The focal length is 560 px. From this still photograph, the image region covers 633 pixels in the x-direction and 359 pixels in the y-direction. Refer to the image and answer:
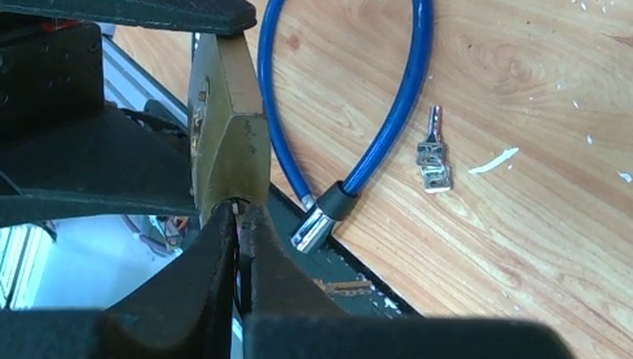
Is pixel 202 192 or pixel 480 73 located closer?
pixel 202 192

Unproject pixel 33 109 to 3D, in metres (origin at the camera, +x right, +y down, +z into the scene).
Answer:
(-0.108, -0.027, 0.202)

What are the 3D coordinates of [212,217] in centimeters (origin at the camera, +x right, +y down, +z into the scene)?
(-2.5, 0.9, 13.1)

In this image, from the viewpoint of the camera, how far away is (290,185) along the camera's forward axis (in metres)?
0.45

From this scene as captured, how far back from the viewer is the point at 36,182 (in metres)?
0.18

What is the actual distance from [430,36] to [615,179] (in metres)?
0.14

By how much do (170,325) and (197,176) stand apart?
0.314 feet

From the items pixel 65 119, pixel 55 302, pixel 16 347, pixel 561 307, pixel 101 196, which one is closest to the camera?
pixel 16 347

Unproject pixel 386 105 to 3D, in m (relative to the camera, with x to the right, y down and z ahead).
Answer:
(0.049, -0.054, 0.403)

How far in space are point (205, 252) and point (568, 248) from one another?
26.3 centimetres

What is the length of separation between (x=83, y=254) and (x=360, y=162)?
500 mm

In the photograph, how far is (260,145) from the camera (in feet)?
0.45

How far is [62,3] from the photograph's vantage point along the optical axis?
5.47 inches

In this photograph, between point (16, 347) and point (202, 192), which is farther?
point (202, 192)

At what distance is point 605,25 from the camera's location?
1.007ft

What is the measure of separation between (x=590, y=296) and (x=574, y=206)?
4.7 centimetres

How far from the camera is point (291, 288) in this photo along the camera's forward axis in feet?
0.30

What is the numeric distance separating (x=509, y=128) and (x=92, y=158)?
0.24 metres

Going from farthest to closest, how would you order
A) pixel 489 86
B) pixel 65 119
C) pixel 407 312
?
pixel 407 312
pixel 489 86
pixel 65 119

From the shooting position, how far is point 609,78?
30.5 centimetres

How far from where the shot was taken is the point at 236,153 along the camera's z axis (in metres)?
0.14

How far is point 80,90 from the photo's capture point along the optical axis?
0.706 ft

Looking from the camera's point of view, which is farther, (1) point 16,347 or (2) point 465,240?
(2) point 465,240
